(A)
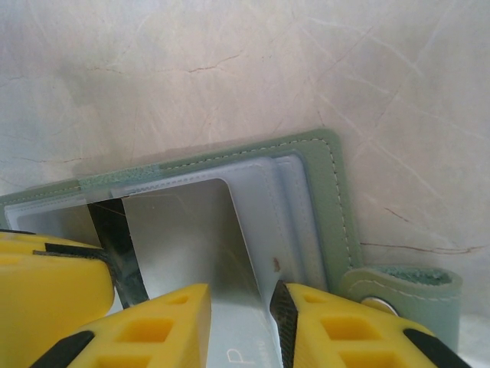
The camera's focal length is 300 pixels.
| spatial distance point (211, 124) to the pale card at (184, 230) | 3.7 cm |
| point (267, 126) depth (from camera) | 8.7 cm |
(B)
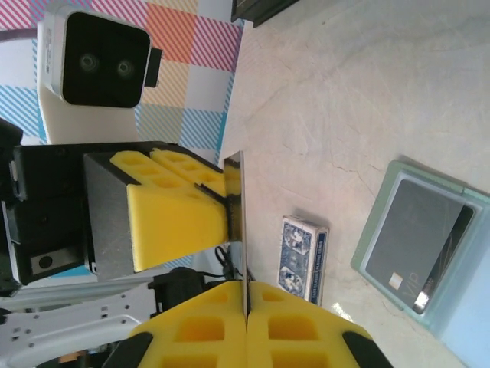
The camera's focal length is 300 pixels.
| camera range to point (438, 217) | 20.5 cm |
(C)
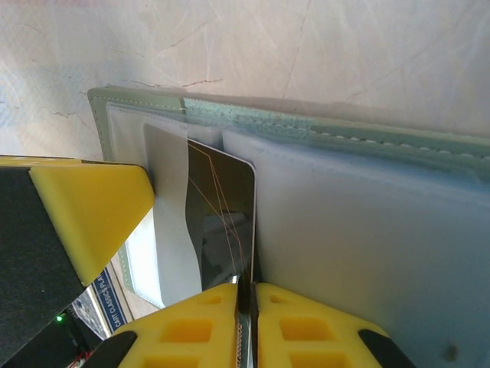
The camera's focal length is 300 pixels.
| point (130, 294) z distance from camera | 19.4 cm |
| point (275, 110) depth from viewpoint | 7.2 cm |
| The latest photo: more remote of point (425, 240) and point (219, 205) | point (219, 205) |
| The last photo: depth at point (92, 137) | 14.5 cm |
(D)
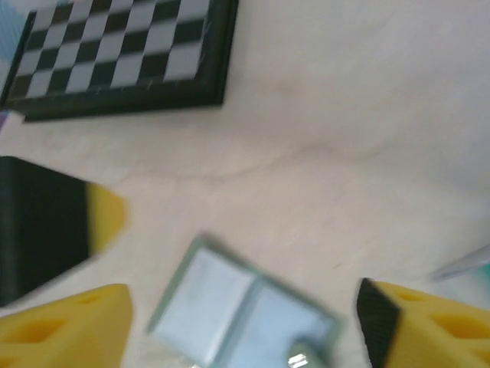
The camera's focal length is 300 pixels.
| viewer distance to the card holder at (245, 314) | 27.0 cm |
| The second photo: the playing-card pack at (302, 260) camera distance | 33.0 cm |
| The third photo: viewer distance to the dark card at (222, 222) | 9.2 cm |
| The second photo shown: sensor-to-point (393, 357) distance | 24.3 cm |
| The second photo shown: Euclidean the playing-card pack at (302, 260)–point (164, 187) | 24.2 cm |
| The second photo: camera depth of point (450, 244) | 19.7 cm |
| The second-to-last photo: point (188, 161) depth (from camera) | 9.5 cm |
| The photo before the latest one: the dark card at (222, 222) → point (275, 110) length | 3.8 cm |
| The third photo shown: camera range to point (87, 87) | 13.0 cm |
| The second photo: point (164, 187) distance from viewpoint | 12.4 cm |
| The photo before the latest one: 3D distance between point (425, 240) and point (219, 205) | 5.4 cm |
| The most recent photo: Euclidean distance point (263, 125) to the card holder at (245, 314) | 19.1 cm |
